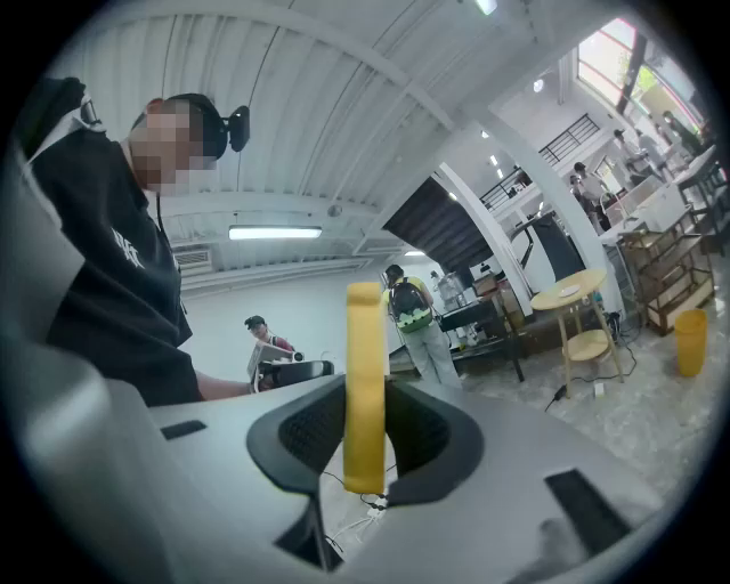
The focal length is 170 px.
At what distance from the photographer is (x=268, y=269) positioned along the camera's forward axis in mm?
2667

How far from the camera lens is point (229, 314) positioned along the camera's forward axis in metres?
2.400

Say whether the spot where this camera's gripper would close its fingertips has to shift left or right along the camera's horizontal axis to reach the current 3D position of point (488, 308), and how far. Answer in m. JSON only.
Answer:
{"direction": "right", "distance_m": 1.090}

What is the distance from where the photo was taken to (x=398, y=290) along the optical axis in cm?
145.9

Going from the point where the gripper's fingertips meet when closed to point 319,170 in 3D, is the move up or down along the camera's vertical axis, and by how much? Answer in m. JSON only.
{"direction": "up", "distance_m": 1.414}

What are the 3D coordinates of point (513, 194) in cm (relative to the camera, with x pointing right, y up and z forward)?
(557.8, 355.8, 470.6)

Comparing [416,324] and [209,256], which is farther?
[209,256]

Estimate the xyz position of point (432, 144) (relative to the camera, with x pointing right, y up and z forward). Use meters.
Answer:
(0.859, 1.829, 1.691)

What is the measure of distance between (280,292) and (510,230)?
24.030ft

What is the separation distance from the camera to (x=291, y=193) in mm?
1839

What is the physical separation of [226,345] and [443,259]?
4.528 m

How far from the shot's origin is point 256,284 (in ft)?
9.118

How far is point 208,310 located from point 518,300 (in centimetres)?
436.1

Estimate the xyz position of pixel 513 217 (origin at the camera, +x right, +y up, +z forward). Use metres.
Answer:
(5.227, 2.534, 4.618)

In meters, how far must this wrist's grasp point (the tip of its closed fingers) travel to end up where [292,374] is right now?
0.152

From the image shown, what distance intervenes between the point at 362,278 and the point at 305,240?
174.9 cm

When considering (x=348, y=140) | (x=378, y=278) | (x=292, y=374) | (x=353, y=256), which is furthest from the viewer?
(x=378, y=278)

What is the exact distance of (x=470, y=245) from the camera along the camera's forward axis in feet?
10.617

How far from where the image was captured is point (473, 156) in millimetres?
4561

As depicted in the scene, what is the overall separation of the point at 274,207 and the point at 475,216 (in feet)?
7.755

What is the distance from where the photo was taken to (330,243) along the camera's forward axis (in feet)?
10.660

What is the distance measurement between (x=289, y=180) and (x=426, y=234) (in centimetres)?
258.6

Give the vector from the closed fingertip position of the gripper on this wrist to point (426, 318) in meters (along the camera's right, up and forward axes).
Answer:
(0.536, -0.199, 1.308)

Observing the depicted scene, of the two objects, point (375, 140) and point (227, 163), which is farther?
point (375, 140)

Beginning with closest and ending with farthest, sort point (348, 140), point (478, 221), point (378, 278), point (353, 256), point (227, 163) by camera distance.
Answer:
point (227, 163) → point (348, 140) → point (478, 221) → point (353, 256) → point (378, 278)

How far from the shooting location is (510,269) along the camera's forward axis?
1.593 m

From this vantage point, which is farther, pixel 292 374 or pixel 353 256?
pixel 353 256
